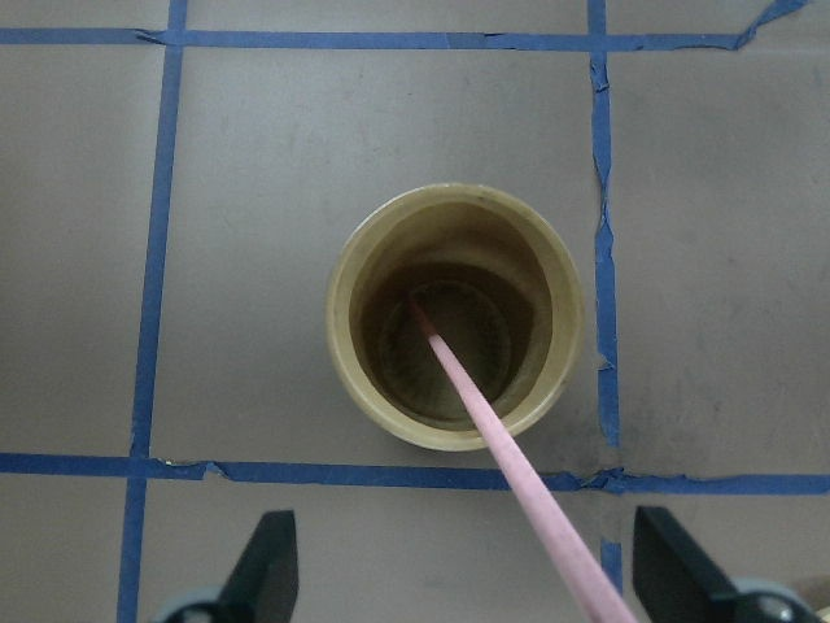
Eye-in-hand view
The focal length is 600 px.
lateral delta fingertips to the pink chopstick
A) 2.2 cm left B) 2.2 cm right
B) 2.2 cm right
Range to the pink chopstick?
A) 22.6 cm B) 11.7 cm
B) 11.7 cm
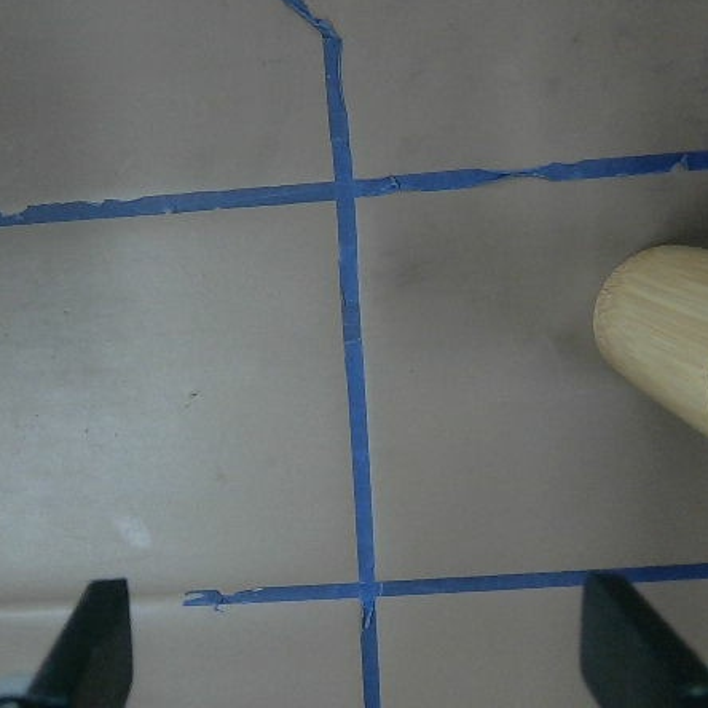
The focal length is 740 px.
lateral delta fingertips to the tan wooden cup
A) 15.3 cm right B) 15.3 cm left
A) 15.3 cm right
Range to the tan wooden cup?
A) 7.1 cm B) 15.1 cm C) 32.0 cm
C) 32.0 cm
